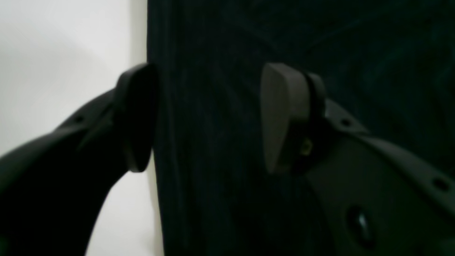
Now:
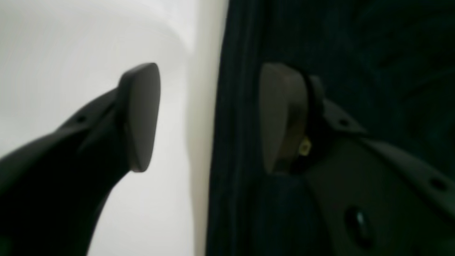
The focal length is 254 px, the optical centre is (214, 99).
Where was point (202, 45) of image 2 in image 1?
[134, 45]
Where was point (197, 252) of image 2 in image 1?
[153, 202]
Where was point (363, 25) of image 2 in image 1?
[255, 10]
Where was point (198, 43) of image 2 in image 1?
[131, 44]
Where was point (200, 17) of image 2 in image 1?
[130, 26]
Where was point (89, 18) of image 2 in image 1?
[51, 41]
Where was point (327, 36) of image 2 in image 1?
[228, 22]
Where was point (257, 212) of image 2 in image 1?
[195, 163]
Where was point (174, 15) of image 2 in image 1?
[111, 28]
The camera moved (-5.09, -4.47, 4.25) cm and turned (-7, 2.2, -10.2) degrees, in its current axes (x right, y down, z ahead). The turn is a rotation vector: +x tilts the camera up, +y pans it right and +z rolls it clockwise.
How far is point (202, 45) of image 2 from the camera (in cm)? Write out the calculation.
Same point in image 1: (134, 45)
Lens distortion: small
With the camera's turn undone = (134, 45) rotated by (7, -2.2, 10.2) degrees = (134, -4)
Disparity in x = 134 - 202 = -68 px
Pixels from centre = 134 - 214 = -80 px
Depth = (focal length · move right - pixels from centre · move ahead) / disparity = (254 · (-5.09) - (-80) · 4.25) / (-68) = (-1292.86 - (-340)) / (-68) = -952.86 / (-68) = 14.0 cm
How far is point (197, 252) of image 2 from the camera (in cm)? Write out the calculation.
Same point in image 1: (153, 202)
Lens distortion: small
With the camera's turn undone = (153, 202) rotated by (7, -2.2, 10.2) degrees = (131, 156)
Disparity in y = 156 - 252 = -96 px
Pixels from centre = 156 - 99 = 57 px
Depth = (focal length · move down - pixels from centre · move ahead) / disparity = (254 · (-4.47) - 57 · 4.25) / (-96) = (-1135.38 - 242.25) / (-96) = -1377.63 / (-96) = 14.4 cm
